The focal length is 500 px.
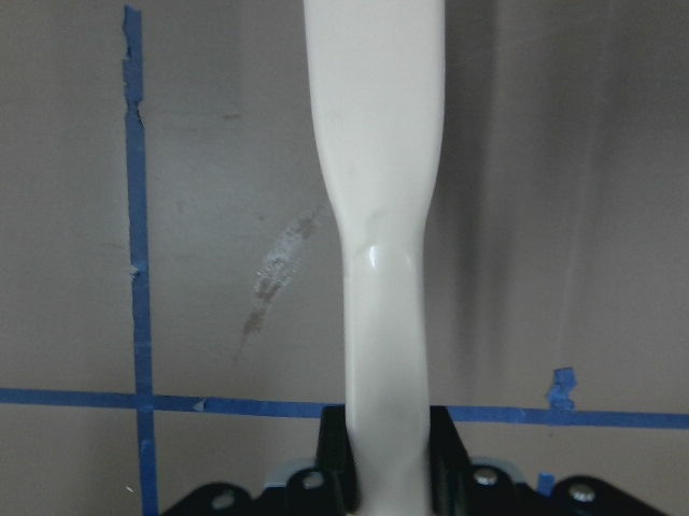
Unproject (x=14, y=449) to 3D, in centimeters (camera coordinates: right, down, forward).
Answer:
(-20.5, 11.8, 30.6)

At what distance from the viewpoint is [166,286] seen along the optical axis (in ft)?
0.928

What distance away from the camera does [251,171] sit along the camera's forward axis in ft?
0.882

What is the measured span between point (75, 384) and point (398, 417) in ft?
0.773

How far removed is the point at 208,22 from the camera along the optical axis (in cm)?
25.3

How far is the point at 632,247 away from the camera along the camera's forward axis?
274 mm

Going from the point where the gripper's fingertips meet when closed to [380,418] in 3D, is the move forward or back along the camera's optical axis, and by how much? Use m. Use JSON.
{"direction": "back", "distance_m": 0.018}

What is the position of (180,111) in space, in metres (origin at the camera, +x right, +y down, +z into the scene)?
(-0.087, -0.077, 0.263)

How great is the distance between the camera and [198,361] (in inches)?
11.51

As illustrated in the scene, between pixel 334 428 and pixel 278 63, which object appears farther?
pixel 278 63

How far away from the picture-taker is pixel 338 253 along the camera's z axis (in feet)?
0.910

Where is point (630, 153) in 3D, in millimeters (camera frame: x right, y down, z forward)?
(149, -55, 263)

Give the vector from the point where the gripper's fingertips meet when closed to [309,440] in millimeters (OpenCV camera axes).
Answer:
(-34, 52, 141)

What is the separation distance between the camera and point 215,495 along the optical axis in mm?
104

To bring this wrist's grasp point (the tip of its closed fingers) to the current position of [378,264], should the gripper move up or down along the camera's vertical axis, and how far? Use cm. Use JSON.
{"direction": "up", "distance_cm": 5.6}

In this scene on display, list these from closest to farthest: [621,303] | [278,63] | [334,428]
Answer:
[334,428], [278,63], [621,303]

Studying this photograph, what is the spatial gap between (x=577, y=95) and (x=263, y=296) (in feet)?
0.652

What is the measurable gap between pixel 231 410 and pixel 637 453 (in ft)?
0.802

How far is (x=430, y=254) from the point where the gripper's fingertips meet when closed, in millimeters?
135

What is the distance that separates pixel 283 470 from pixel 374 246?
0.208 m

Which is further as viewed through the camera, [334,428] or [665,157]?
[665,157]

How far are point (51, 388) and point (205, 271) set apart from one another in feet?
0.396

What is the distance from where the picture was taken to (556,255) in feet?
0.903

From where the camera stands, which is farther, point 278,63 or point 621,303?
point 621,303

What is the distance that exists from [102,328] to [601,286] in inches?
11.16

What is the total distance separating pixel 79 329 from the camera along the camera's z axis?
289 mm

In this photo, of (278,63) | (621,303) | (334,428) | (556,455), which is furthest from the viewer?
(556,455)
